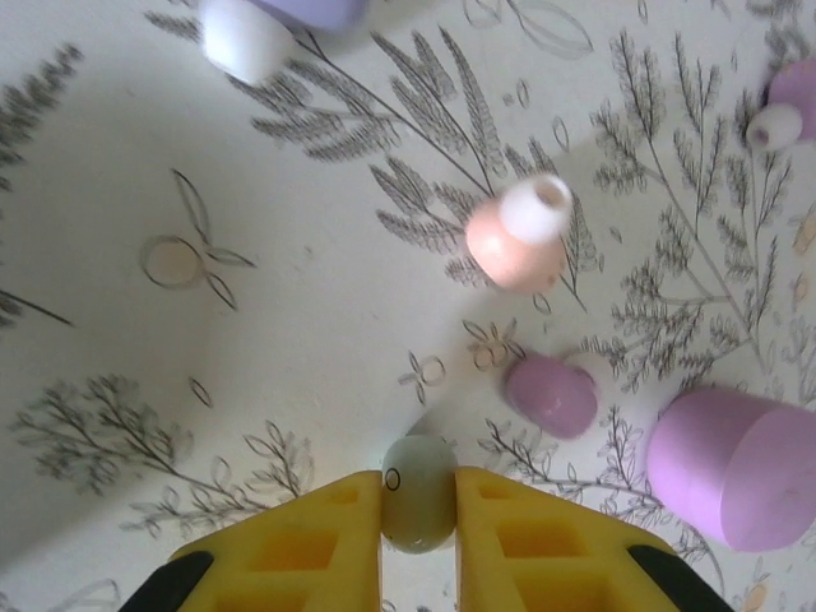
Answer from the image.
Query: the purple earbud @ (x=551, y=395) how wide
Result: 1.9 centimetres
Query: Tell me which of the pink earbud @ (x=515, y=242) and the purple case is more distant from the lens.
Result: The purple case
Query: Estimate the camera's range to the pale green earbud @ (x=418, y=508).
Result: 8.7 centimetres
